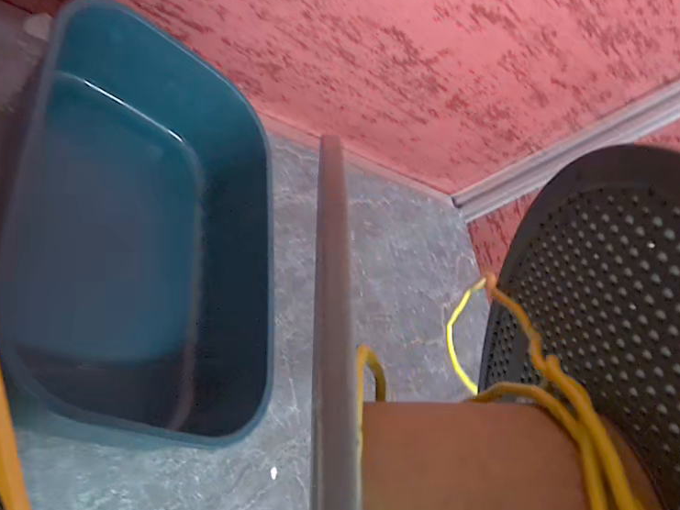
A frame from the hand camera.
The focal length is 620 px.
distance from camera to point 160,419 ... 37.4 cm
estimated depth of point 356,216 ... 64.4 cm
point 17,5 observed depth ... 42.2 cm
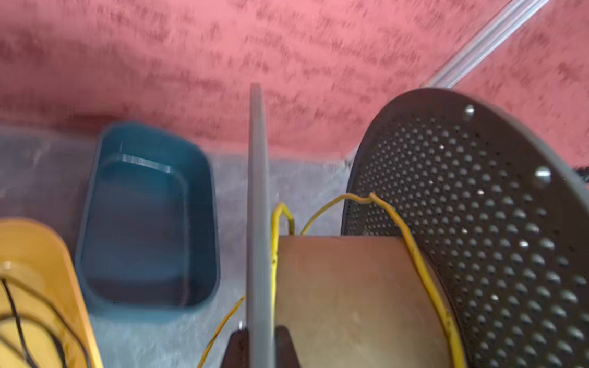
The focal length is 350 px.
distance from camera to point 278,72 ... 57.4 cm
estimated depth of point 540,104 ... 70.3 cm
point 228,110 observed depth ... 60.3 cm
